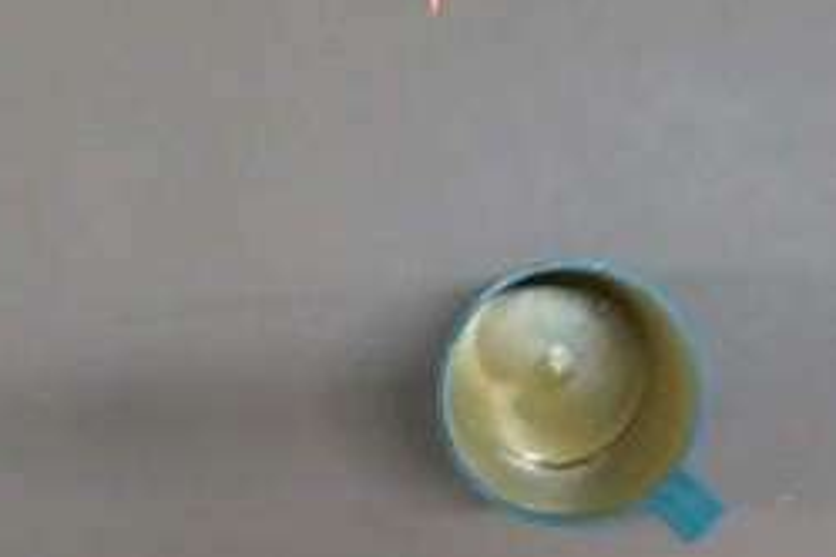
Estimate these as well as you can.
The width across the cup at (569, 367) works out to 9.4 cm.
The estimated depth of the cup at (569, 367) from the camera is 49.0 cm.
